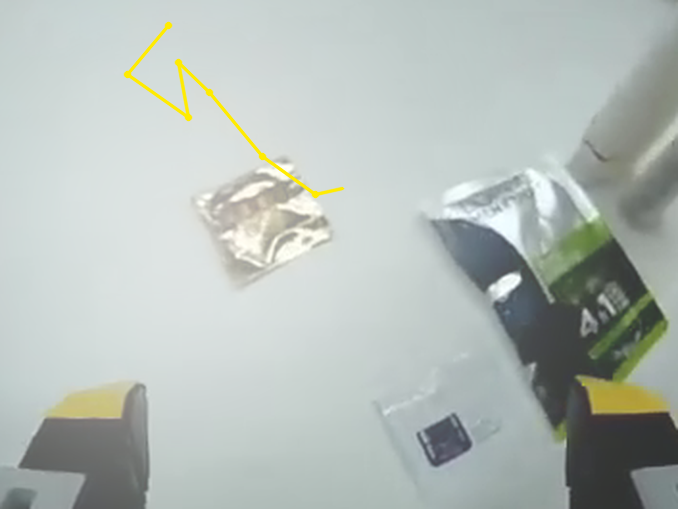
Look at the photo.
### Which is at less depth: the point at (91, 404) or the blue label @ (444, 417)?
point at (91, 404)

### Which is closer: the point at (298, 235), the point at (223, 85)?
point at (298, 235)

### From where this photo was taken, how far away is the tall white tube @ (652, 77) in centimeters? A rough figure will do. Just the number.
16

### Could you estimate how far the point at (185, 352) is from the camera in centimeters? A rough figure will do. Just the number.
19

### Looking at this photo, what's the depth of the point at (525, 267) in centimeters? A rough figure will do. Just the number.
22

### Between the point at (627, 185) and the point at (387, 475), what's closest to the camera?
point at (387, 475)

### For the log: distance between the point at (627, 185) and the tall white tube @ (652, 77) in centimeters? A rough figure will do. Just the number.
11

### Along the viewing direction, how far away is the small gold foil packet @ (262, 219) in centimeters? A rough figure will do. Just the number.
22

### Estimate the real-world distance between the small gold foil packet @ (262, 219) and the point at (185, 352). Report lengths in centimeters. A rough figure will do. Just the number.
8

